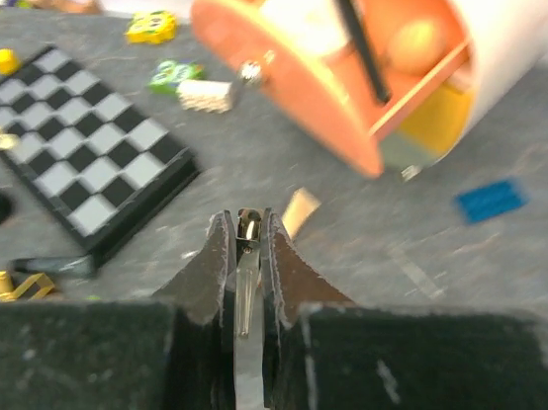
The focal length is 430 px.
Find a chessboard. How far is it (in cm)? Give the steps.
Position in the image: (96, 158)
Edge pixels: (28, 189), (127, 99)
Apparent span = √((127 − 28)² + (189 − 99)²) = 134 px
Real span ≈ 15.7 cm
Depth = focal length × real span ÷ apparent span = 430 × 15.7 ÷ 134 = 50.4 cm
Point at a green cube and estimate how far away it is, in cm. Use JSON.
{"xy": [172, 73], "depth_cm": 58.0}
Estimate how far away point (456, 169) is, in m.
0.474
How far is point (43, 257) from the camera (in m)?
0.477
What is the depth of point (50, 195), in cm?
47.5
